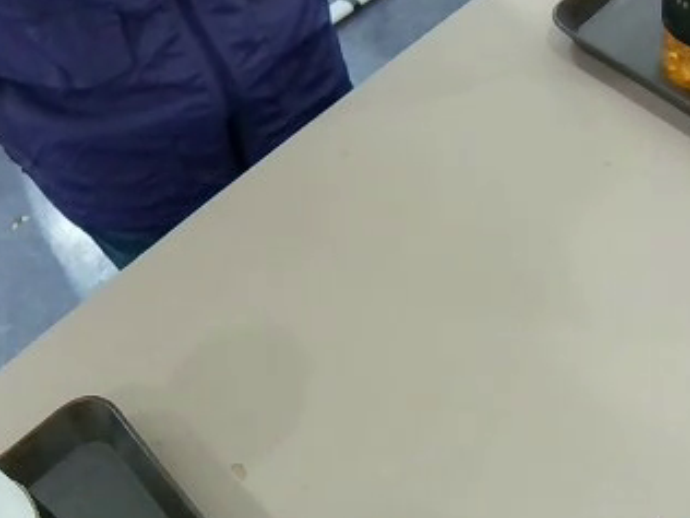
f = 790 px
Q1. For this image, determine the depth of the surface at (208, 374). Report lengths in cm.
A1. 52.4 cm

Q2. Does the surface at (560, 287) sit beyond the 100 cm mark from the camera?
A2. No

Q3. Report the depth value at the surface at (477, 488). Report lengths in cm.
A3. 46.3 cm

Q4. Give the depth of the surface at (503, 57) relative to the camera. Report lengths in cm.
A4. 66.0 cm

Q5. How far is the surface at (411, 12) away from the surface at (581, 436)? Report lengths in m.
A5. 1.800 m

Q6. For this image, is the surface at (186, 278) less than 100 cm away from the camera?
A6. Yes

